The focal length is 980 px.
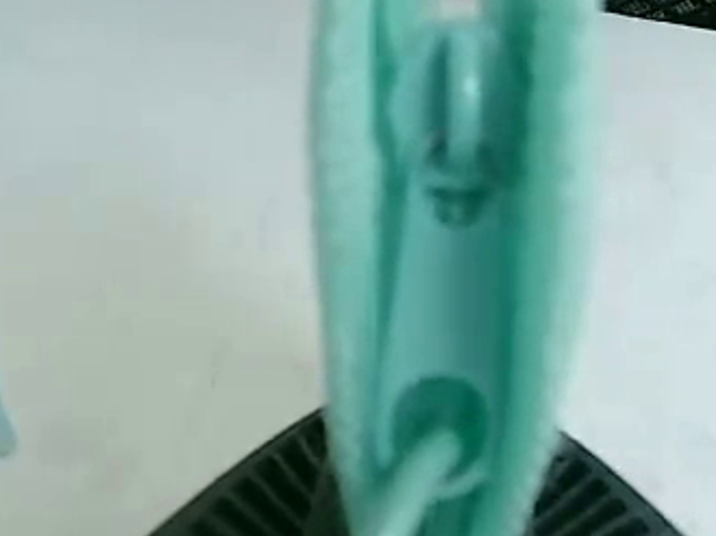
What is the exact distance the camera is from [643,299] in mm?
332

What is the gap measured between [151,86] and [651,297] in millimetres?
216

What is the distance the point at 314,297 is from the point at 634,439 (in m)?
0.11

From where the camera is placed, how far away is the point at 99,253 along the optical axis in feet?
1.12

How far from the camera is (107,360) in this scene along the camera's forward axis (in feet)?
1.01

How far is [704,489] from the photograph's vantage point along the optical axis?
27.7 centimetres

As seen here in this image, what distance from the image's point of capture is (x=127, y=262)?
339 mm

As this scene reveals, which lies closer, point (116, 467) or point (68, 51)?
point (116, 467)

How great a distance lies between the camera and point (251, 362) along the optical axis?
0.31 meters

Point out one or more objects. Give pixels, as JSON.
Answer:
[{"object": "pouch", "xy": [455, 105]}]

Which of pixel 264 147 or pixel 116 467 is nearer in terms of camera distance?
pixel 116 467

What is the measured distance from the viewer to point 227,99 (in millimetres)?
406

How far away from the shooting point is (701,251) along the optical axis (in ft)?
1.15

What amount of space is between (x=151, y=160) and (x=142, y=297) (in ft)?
0.23

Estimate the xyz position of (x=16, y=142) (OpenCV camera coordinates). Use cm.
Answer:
(-12.4, -4.6, 38.2)

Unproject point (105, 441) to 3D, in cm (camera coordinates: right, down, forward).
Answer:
(-7.1, 4.9, 28.7)

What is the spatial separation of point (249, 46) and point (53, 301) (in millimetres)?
159
